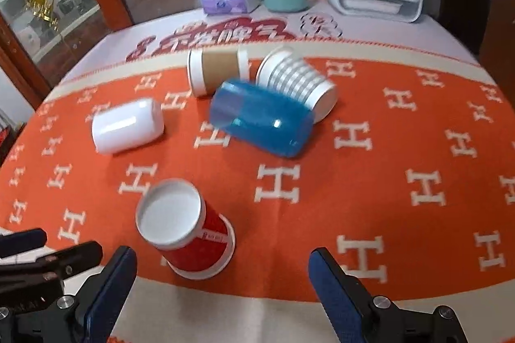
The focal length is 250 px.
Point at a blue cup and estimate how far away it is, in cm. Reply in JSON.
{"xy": [273, 122], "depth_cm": 24.6}
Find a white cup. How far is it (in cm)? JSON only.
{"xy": [128, 125], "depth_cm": 30.8}
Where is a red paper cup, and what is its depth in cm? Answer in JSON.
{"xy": [195, 240], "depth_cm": 17.9}
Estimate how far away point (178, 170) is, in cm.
30.5
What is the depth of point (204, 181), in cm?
28.8
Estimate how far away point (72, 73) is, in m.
0.635
